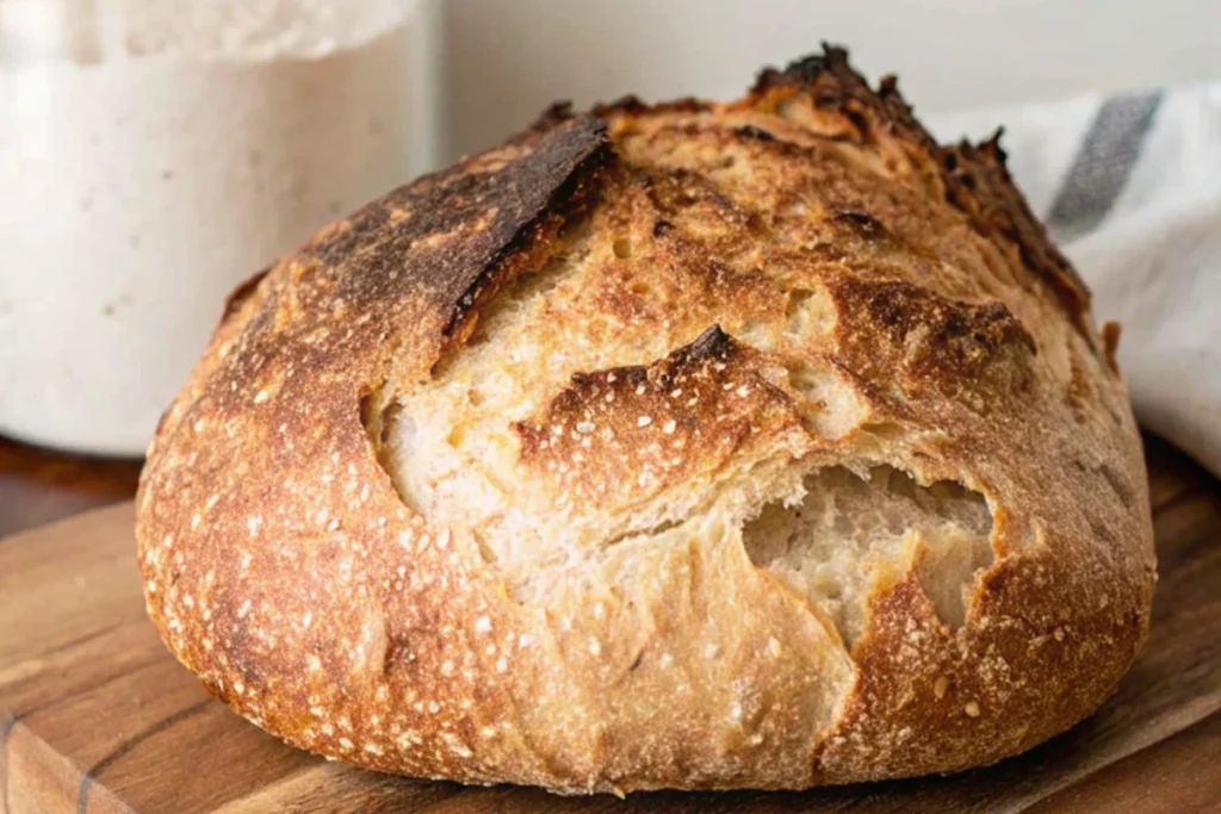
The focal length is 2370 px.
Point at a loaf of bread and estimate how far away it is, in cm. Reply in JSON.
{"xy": [665, 459], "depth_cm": 49.3}
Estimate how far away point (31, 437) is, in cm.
73.5
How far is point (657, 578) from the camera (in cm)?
49.1
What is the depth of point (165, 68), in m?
0.655
